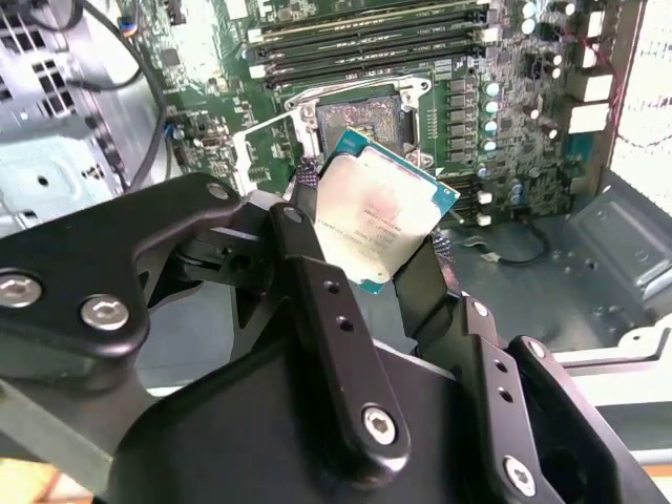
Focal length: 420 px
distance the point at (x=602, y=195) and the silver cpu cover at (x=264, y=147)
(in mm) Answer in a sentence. The direct distance between the point at (x=602, y=195) and the silver cpu cover at (x=264, y=147) works out to 239mm.
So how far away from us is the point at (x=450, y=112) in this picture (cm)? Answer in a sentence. The point at (x=450, y=112) lies at roughly 29.2cm from the camera.
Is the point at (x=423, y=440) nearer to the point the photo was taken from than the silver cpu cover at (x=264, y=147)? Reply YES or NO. YES.
